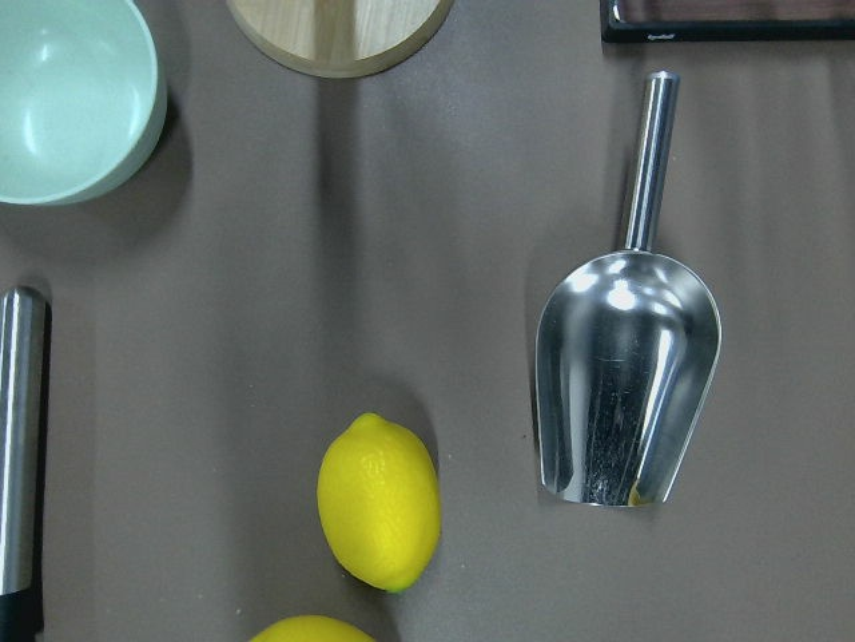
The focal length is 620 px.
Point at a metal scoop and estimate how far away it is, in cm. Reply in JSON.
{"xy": [631, 328], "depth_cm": 33.4}
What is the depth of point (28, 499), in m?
0.355
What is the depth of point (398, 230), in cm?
37.4
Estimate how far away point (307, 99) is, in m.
0.380
